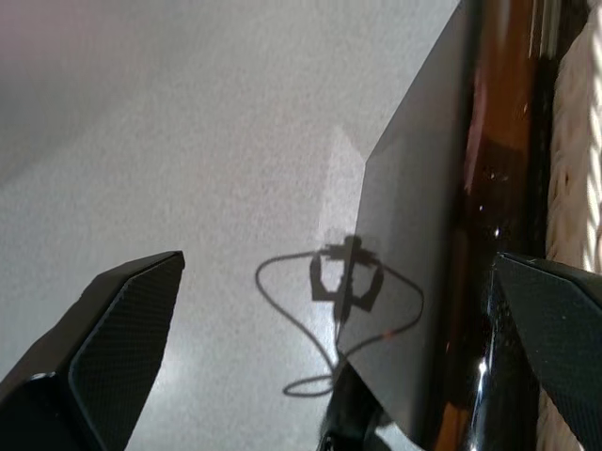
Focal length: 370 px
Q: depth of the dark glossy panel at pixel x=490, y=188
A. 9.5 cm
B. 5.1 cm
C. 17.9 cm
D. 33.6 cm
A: C. 17.9 cm
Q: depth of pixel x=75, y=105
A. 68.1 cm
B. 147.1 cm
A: A. 68.1 cm
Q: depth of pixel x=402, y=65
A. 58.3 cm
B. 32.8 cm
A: A. 58.3 cm
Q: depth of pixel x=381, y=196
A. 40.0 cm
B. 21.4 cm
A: A. 40.0 cm
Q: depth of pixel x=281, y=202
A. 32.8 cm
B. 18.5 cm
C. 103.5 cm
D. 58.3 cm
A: D. 58.3 cm
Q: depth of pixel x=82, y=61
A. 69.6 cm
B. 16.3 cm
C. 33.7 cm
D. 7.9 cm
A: A. 69.6 cm
